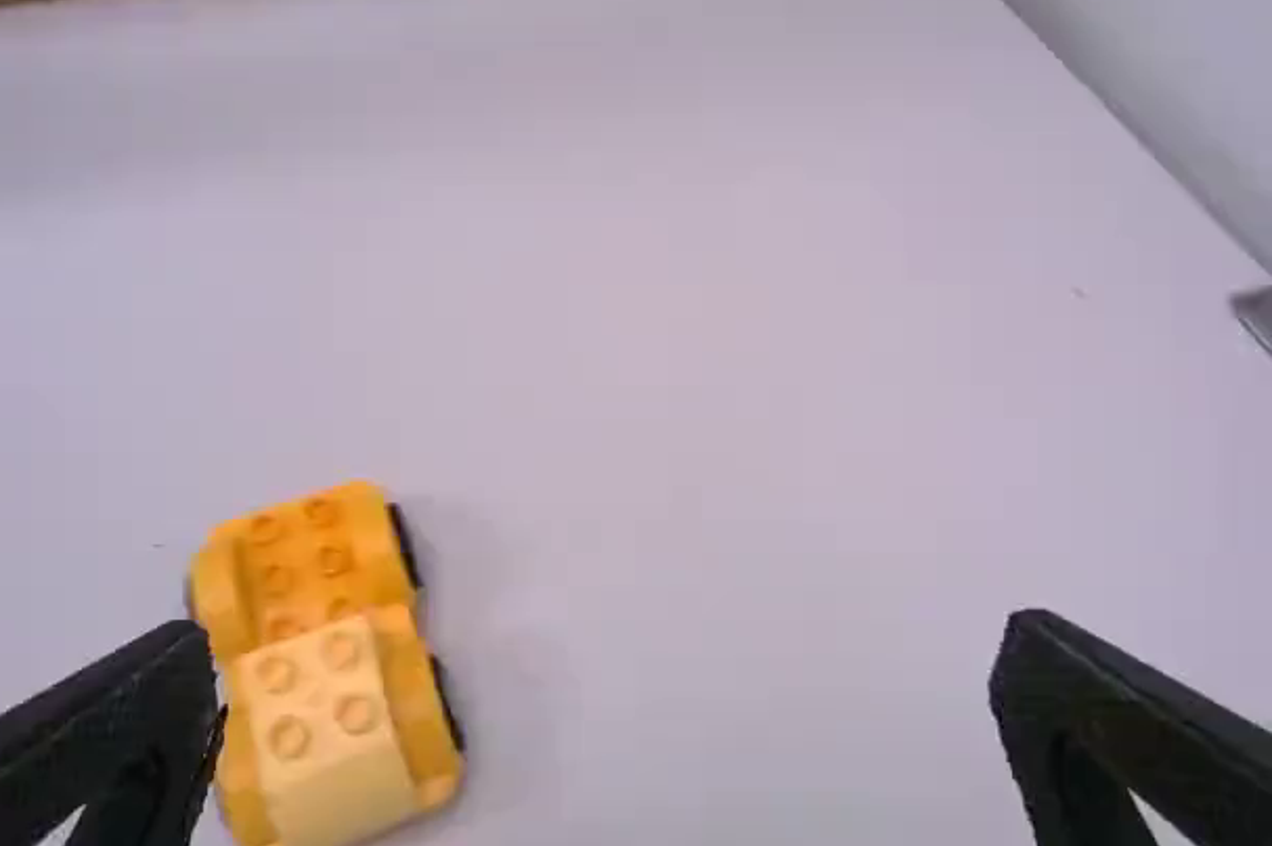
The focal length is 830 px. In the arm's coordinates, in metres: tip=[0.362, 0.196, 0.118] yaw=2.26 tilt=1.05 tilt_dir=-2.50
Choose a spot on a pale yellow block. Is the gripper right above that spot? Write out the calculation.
Pale yellow block: at (334, 775)
Where the gripper would land: (574, 810)
Offset right in the image ≈ -0.058 m
Offset up in the image ≈ 0.004 m
Image right, in the arm's axes = (cos(yaw), sin(yaw)) = (cos(2.26), sin(2.26)) = (-0.636, 0.772)
Image up, in the arm's axes = (-sin(yaw), cos(yaw)) = (-0.772, -0.636)
Move = offset right · image right + offset up · image up = -0.058 · (-0.636, 0.772) + 0.004 · (-0.772, -0.636) = (0.034, -0.047) m
New position = tip + move = (0.362, 0.196) + (0.034, -0.047) = (0.396, 0.149) m
Distance to move = √(0.034² + (-0.047)²) = 0.058 m
Lined up (within 0.02 m)? 0.058 ≥ 0.02, so no
